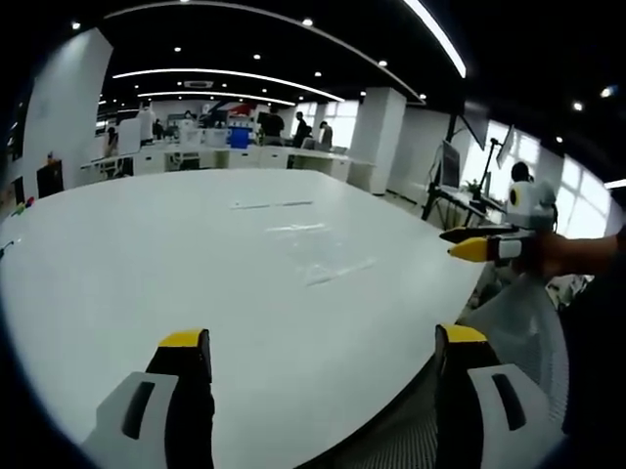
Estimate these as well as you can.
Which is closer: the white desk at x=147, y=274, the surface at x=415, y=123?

white desk at x=147, y=274

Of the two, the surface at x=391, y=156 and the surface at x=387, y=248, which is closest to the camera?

surface at x=387, y=248

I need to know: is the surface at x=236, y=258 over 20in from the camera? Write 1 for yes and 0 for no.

0

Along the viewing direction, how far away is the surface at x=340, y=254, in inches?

17.6

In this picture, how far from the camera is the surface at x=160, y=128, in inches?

149.2

